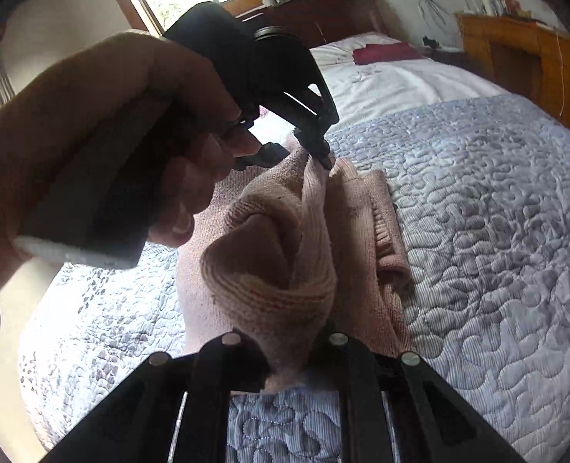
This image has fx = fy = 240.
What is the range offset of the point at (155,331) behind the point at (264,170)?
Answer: 1.5 inches.
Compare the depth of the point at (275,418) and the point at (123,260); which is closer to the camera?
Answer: The point at (123,260).
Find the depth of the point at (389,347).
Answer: 5.2 inches.
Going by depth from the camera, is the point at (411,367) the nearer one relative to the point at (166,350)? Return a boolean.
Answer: True
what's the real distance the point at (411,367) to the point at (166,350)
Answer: 10.5 inches.
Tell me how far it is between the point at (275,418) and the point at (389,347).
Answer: 3.9 inches.
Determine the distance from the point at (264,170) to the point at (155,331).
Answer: 9.9 inches.
